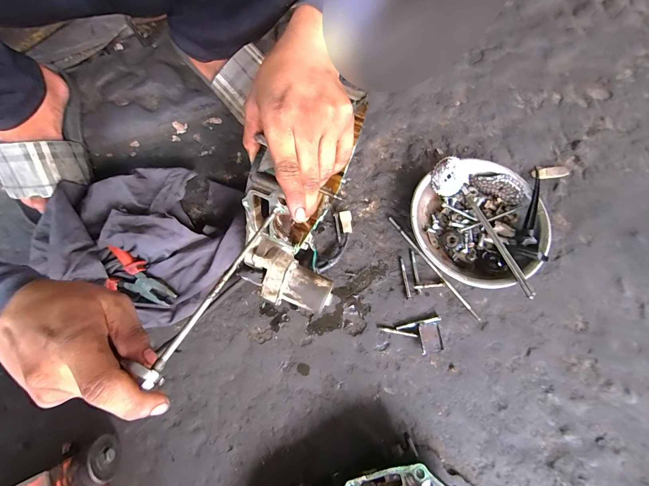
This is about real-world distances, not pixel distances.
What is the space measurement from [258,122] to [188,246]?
24.1 centimetres

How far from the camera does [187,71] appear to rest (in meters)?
0.500

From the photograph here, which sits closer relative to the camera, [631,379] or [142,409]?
[142,409]

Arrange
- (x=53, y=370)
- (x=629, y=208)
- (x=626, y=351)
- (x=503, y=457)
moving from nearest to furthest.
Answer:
(x=53, y=370) → (x=503, y=457) → (x=626, y=351) → (x=629, y=208)

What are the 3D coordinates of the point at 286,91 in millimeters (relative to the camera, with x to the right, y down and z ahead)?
(-31, -121, 223)

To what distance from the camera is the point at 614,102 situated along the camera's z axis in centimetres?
56.1

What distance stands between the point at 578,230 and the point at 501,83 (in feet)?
1.049

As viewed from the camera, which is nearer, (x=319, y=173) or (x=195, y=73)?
(x=319, y=173)

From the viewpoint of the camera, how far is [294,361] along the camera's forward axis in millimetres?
395

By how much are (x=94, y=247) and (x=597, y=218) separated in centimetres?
80.2

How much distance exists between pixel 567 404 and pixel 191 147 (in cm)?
70.5

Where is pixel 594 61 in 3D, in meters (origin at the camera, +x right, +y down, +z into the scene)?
(0.565, -0.379, 0.581)

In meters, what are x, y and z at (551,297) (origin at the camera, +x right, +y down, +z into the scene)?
(0.359, 0.086, 0.439)

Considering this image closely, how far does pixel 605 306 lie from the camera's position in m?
0.434

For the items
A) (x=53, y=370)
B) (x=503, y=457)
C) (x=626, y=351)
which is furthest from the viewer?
(x=626, y=351)

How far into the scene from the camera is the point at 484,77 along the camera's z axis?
0.557 metres

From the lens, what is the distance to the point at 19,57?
370 millimetres

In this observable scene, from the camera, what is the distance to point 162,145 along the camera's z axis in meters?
0.480

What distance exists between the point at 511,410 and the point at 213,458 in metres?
0.413

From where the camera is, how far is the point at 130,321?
21.6cm

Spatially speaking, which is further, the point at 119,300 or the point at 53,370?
the point at 119,300

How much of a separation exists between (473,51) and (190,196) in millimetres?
624

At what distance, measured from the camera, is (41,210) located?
405 millimetres
